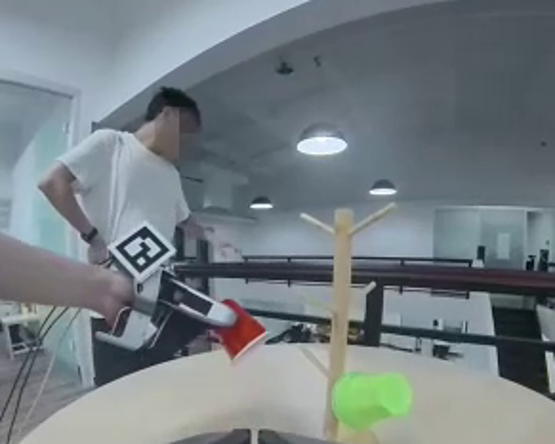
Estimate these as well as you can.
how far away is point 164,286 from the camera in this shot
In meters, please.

0.35

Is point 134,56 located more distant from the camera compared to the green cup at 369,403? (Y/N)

Y

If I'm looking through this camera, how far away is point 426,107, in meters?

4.00

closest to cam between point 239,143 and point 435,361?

point 435,361

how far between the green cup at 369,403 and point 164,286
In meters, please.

0.28

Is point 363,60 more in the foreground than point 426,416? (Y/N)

N

